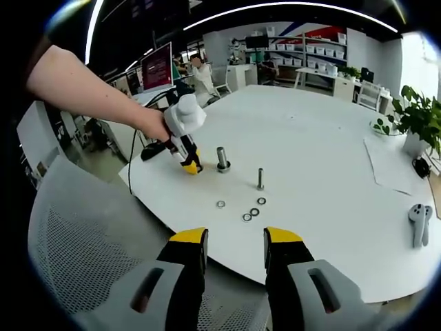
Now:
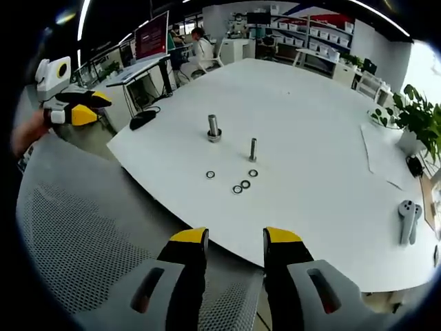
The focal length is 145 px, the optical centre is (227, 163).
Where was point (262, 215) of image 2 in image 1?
hidden
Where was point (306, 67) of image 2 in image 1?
[308, 87]
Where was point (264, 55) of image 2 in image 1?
[265, 79]
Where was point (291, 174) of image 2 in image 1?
[298, 199]
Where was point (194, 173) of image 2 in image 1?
[205, 203]
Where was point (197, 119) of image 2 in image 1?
[206, 152]
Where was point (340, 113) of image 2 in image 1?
[342, 130]
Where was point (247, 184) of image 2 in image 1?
[256, 211]
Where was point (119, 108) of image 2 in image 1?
[129, 136]
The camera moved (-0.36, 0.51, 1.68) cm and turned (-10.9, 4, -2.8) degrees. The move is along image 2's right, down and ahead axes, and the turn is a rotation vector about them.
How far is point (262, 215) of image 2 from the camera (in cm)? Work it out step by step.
Match in image 1: hidden, so can't triangulate
Depth by eye ~ 23.3 cm
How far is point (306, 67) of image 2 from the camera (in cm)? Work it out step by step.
Match in image 1: (308, 87)
Lens distortion: too large to triangulate
Depth by eye ~ 341.5 cm
